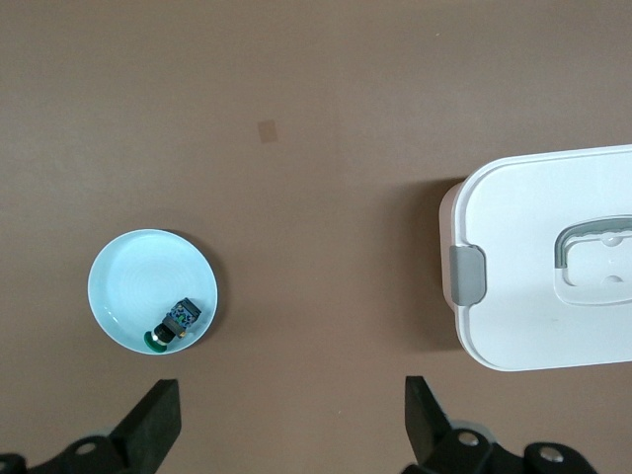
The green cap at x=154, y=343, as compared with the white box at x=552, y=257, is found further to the left in the image.
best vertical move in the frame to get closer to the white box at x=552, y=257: up
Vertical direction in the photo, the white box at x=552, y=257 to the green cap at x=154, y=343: down.
